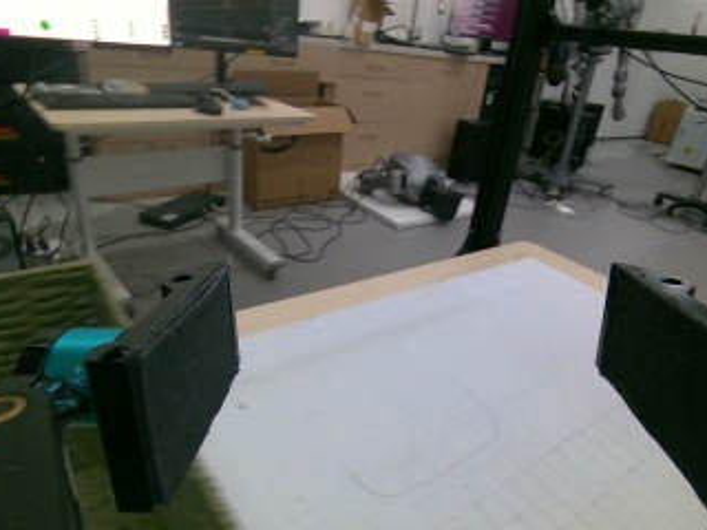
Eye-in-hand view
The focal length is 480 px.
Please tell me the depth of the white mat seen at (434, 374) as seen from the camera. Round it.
I'd say 47cm.
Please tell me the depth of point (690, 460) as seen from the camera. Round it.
I'd say 7cm.
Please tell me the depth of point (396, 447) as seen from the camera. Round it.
I'd say 38cm.
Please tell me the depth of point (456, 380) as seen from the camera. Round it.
I'd say 46cm.
